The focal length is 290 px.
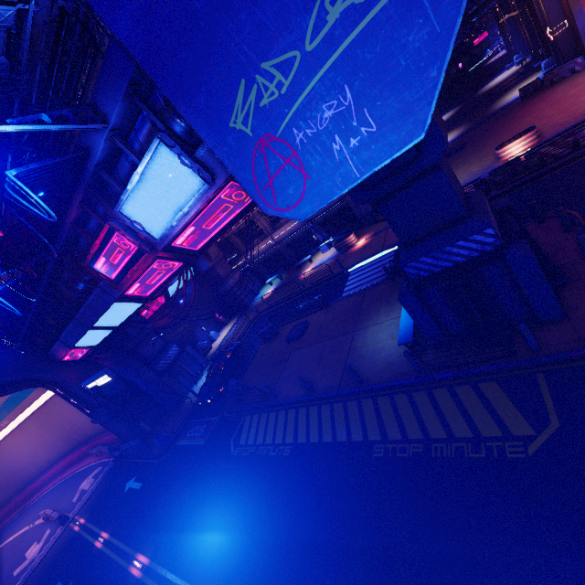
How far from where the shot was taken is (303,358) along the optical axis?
1748 centimetres

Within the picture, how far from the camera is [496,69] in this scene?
4159 cm

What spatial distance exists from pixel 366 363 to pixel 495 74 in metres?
48.7

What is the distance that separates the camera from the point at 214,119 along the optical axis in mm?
6480

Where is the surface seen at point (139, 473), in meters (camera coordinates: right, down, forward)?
(-11.17, 13.17, 21.34)

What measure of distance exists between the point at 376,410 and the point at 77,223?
13.6 meters

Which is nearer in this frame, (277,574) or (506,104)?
(277,574)

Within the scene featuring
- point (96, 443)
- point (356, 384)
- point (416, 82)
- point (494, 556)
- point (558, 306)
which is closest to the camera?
point (416, 82)

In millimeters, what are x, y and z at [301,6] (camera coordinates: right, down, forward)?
(143, -4711, 4824)

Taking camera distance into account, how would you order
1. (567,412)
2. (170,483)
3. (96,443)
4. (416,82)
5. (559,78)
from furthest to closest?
(96,443) → (559,78) → (170,483) → (567,412) → (416,82)

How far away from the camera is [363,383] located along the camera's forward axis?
41.1 feet

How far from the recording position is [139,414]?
83.5 ft

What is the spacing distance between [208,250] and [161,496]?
23.9 meters

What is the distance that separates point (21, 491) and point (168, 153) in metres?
52.4

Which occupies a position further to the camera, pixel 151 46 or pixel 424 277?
pixel 424 277

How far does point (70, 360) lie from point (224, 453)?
16.5 metres

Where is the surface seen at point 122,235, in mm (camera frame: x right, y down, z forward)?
(-5733, -1932, 9891)

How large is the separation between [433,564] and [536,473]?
320 centimetres

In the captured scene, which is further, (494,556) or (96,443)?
(96,443)

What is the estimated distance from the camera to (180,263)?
11742 millimetres

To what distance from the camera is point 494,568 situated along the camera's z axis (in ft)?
20.1

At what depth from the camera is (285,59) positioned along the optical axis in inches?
211

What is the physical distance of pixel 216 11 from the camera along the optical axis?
526 cm
